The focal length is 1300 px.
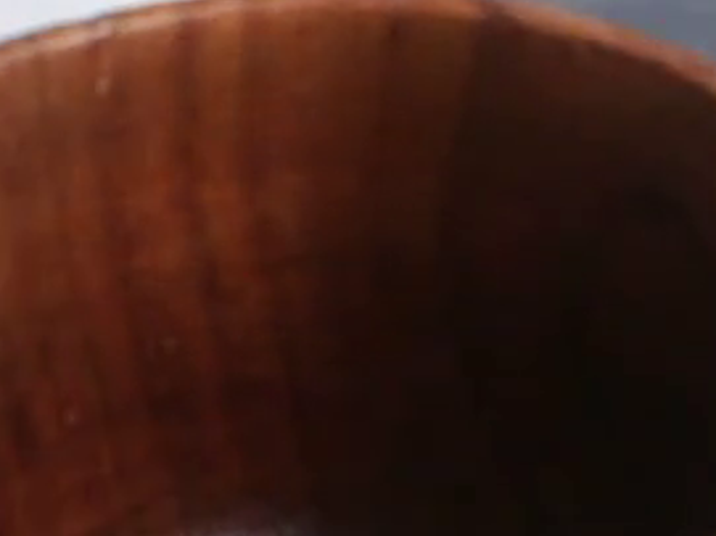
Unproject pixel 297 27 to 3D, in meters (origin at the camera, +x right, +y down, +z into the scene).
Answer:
(-0.005, -0.020, 0.108)

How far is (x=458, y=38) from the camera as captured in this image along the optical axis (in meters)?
0.108

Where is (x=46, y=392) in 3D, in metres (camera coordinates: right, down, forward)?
(-0.027, 0.011, 0.114)

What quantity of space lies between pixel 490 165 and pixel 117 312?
0.116 feet

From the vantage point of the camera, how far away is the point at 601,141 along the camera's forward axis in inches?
4.17

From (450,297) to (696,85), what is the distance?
0.032 m

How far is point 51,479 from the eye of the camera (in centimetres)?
11.7

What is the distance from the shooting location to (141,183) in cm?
11.2

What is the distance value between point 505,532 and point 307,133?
41mm

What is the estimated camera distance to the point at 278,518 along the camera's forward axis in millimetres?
128

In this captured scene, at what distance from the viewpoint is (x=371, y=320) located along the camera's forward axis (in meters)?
0.122

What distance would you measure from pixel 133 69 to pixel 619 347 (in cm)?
4.7

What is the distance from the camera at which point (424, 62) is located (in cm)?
11.0

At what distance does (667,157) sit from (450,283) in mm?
25

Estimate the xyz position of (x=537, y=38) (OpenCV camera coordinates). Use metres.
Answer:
(0.015, -0.019, 0.105)

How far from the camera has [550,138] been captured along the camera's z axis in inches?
4.27

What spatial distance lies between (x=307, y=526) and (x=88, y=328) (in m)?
0.030

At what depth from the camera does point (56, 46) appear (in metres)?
0.103
